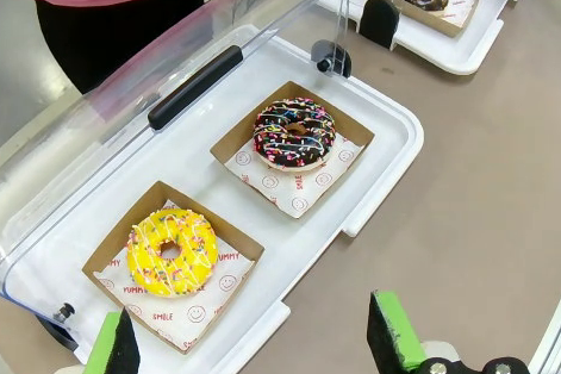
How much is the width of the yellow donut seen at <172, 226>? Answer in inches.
I'd put it at 4 in.
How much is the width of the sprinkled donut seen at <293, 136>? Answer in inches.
I'd put it at 4 in.
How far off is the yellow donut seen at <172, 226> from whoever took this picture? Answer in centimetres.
Estimated at 43 cm.
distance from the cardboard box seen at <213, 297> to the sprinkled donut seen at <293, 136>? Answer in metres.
Roughly 0.19 m.
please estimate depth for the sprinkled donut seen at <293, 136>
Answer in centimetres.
It's about 47 cm away.
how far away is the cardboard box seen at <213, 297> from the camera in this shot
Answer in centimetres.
42 cm.
